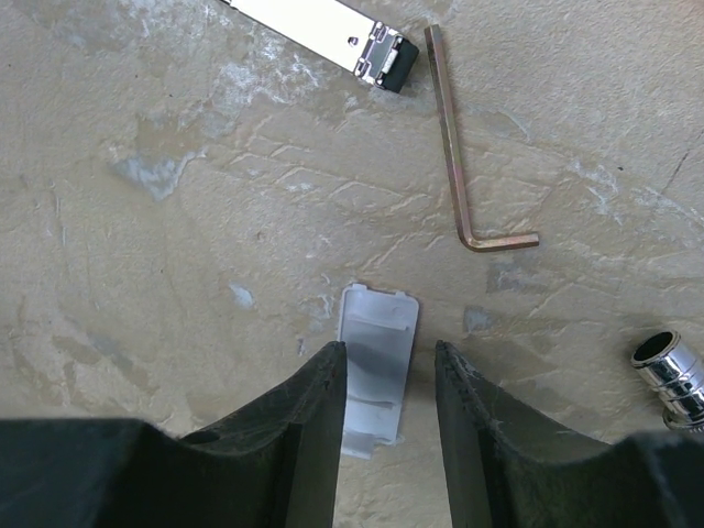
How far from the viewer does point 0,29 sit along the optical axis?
0.151 m

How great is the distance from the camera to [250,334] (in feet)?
0.543

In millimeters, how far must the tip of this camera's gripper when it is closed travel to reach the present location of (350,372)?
18

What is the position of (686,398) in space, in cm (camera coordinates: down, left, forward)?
(3.6, -8.9, 11.9)

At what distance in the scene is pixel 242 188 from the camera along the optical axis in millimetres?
149

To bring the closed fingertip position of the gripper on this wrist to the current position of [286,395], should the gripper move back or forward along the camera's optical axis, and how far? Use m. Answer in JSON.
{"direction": "back", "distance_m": 0.051}

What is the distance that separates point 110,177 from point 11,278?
6.1cm

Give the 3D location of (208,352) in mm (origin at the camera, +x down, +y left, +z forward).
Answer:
(31, 50, 172)

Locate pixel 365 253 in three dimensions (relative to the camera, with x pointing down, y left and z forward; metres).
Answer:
(-0.003, -0.004, 0.146)

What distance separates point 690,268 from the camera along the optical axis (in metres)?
0.124

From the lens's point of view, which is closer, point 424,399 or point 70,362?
point 424,399

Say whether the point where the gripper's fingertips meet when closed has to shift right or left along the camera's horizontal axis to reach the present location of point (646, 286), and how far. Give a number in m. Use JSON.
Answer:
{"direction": "right", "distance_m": 0.072}

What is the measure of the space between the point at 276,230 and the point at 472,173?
62 mm

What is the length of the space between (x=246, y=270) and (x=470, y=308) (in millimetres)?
72

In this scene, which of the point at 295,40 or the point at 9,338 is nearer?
the point at 295,40

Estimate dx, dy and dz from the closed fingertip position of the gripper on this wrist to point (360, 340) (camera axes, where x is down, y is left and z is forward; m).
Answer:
(-0.004, 0.009, 0.007)

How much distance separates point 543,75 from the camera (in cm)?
11.8

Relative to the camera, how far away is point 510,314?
0.461ft

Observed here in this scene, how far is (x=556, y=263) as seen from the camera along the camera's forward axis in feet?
0.434

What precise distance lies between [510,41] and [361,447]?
0.137 metres

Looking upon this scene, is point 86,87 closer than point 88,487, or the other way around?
point 88,487

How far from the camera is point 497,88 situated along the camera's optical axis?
0.401 feet

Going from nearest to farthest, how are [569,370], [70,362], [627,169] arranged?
[627,169], [569,370], [70,362]

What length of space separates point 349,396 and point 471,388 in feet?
0.233

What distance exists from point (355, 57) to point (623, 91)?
6.8 cm

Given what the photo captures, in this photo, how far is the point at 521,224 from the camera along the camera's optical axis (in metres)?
0.132

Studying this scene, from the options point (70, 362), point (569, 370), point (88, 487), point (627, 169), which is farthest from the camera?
point (70, 362)
